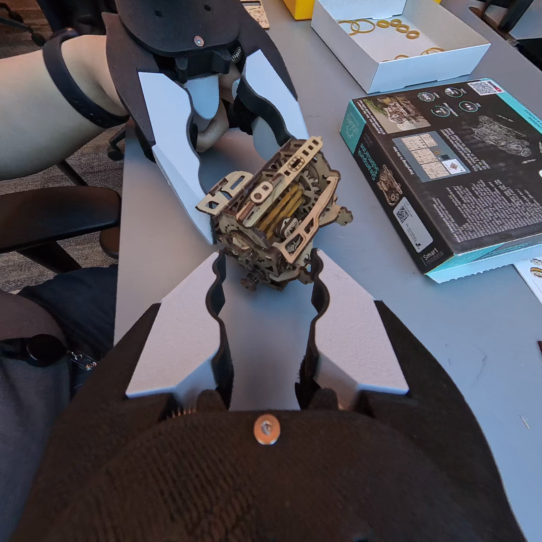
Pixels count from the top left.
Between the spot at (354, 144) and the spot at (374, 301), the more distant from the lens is the spot at (354, 144).
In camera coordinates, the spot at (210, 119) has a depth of eighteen centimetres.
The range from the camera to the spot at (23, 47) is one hundred sixty-one centimetres.
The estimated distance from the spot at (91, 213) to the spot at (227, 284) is twenty-nine centimetres.
